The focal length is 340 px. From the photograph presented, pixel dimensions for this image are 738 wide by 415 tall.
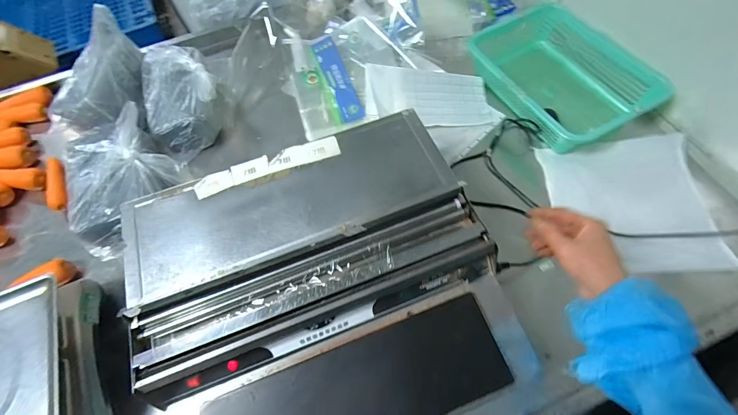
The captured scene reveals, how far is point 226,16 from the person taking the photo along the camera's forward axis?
1575mm

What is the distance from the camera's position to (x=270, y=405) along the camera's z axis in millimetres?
453

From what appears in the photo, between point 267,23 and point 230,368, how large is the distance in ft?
2.697

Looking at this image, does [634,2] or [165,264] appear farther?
[634,2]

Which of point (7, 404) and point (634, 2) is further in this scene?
point (634, 2)

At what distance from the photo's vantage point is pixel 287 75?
2.843ft

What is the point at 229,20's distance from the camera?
158.3 cm

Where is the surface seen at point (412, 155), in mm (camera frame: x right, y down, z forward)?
(69, -82, 544)

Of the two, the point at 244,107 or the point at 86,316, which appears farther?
the point at 244,107

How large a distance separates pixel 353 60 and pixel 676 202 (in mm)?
754

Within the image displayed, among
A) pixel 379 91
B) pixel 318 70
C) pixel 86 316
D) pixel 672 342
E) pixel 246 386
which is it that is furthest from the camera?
pixel 318 70

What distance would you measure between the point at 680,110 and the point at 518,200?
19.76 inches

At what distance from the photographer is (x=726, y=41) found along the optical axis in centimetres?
71.2

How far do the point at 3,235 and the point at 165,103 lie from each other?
1.403ft

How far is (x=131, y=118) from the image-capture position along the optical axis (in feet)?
2.259

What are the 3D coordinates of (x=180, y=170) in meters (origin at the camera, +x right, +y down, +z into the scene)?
(-0.406, -0.081, 0.735)

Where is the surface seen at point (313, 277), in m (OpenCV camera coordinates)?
(-0.074, 0.094, 0.460)

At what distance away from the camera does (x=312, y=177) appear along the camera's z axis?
531 millimetres

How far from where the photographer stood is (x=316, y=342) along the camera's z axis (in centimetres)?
48.1

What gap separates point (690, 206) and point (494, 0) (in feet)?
2.365

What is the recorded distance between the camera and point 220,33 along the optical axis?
3.289ft

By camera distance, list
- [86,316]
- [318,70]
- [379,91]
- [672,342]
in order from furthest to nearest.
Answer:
1. [318,70]
2. [379,91]
3. [86,316]
4. [672,342]

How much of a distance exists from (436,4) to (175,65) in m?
0.739
